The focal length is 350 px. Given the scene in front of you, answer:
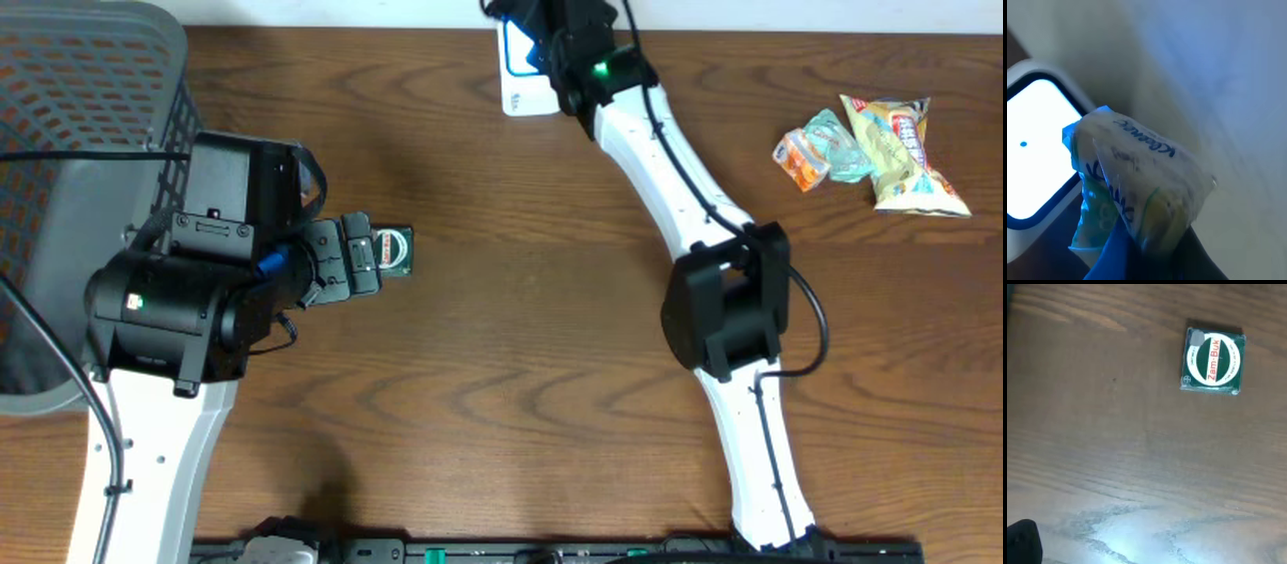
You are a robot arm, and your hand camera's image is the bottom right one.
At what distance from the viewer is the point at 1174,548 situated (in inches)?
14.62

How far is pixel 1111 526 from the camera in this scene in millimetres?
378

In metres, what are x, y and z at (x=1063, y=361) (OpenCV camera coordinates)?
(-0.087, -0.067, 0.390)

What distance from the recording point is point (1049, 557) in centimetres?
38.1

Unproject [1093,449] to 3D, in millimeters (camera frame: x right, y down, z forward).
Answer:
(-54, 27, 383)

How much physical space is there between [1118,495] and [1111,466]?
0.032m

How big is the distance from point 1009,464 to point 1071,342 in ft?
0.470

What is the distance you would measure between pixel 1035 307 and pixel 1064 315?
32 millimetres

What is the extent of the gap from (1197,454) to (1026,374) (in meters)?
0.201

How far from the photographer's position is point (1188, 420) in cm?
37.7

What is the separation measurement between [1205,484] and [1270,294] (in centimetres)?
22.8

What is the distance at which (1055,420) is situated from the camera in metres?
0.388

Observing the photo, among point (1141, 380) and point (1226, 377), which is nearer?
point (1226, 377)

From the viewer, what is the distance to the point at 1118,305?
0.389m

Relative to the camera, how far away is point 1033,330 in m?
0.394

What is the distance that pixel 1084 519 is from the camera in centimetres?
38.0

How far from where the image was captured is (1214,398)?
0.376 m

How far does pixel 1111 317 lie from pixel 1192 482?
200 mm

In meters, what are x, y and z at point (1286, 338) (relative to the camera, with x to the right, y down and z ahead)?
(0.158, -0.098, 0.373)

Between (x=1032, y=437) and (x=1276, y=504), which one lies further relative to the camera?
(x=1032, y=437)

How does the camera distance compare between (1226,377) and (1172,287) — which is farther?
(1172,287)
